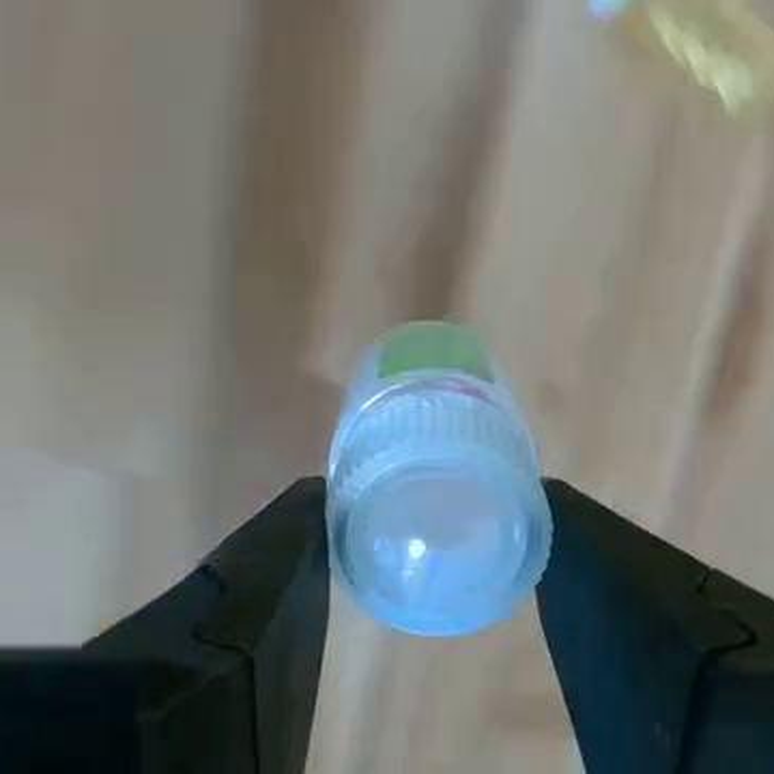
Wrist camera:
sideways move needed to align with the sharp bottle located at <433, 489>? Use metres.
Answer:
0.003 m left
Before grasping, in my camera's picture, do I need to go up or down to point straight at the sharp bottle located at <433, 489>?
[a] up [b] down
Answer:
[a] up
